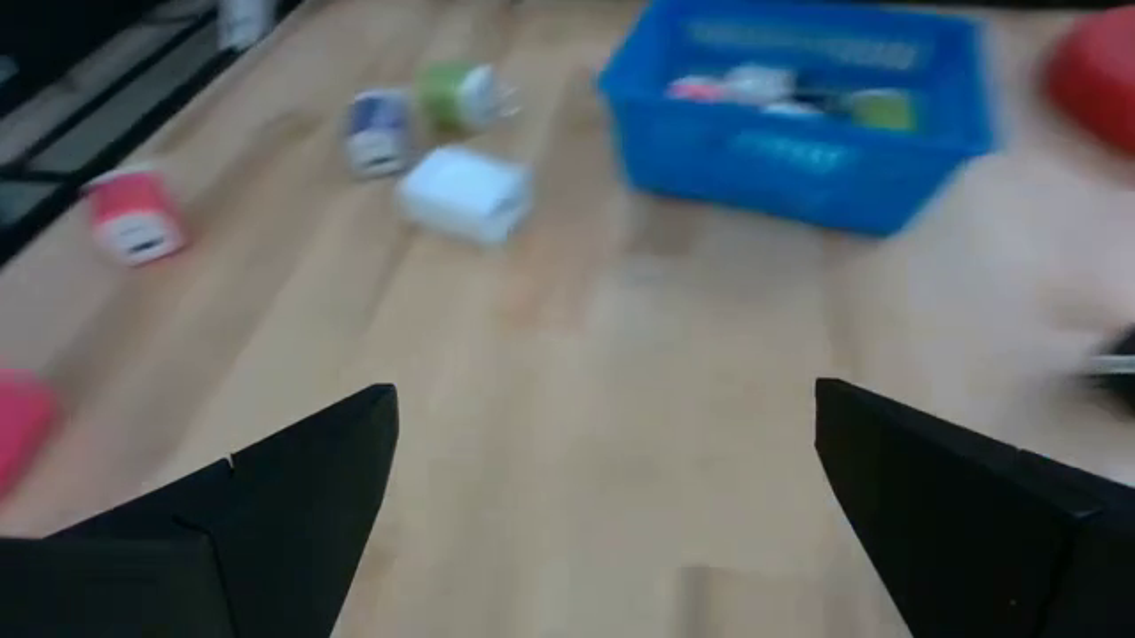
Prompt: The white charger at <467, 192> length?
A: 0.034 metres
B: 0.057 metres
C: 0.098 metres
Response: B: 0.057 metres

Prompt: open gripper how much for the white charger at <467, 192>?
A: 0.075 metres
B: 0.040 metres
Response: B: 0.040 metres

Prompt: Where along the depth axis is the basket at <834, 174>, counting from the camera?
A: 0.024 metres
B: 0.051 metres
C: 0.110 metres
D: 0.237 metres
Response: D: 0.237 metres

